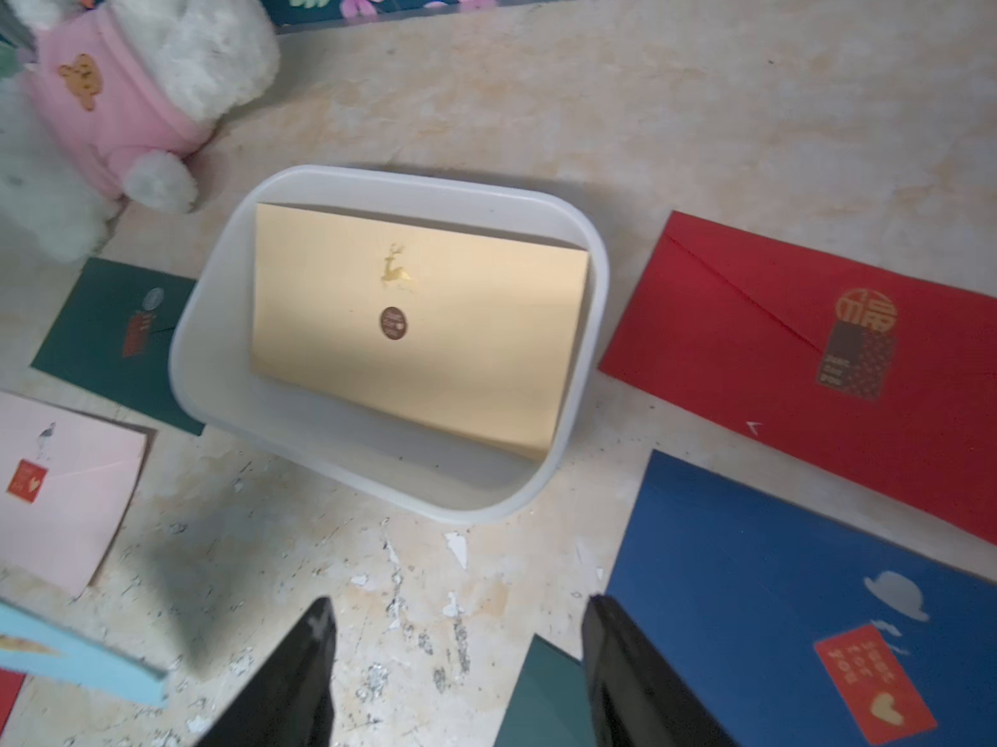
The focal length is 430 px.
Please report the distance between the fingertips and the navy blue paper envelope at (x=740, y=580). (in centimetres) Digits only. 18.8
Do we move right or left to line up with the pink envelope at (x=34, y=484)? left
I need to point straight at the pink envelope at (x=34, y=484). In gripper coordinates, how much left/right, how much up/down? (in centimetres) 34.5 left and 14.8 down
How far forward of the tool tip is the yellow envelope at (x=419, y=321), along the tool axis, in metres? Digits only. 0.195
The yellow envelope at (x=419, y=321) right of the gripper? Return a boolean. False
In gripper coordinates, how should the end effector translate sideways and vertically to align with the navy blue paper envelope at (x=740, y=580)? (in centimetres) 14.2 right and 9.0 down
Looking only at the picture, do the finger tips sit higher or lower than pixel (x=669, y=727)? Higher
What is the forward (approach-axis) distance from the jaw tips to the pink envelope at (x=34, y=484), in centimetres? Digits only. 21.6
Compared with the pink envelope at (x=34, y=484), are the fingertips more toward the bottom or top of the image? Bottom
